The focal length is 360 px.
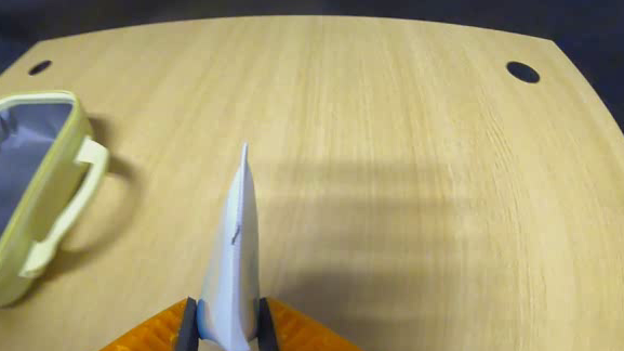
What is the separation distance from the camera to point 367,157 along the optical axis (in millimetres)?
322

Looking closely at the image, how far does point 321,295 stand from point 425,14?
46.4 centimetres

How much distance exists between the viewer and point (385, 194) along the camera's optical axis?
11.63 inches

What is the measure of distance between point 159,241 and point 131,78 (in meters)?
0.306

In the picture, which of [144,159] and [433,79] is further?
[433,79]

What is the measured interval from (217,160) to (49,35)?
59.6 centimetres

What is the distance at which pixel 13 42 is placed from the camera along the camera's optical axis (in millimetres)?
533

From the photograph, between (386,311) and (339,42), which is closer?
(386,311)

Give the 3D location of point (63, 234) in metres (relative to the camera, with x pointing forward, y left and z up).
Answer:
(0.228, 0.200, -0.060)

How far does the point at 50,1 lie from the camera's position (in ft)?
1.458

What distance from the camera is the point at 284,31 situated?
47.6 cm

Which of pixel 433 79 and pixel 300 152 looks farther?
pixel 433 79

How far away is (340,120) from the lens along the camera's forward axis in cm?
35.4

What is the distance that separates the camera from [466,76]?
396mm

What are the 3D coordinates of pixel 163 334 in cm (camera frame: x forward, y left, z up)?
(10.4, 4.9, -6.6)

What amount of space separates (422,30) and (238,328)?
50.3 cm

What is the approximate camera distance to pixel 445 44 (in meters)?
0.439
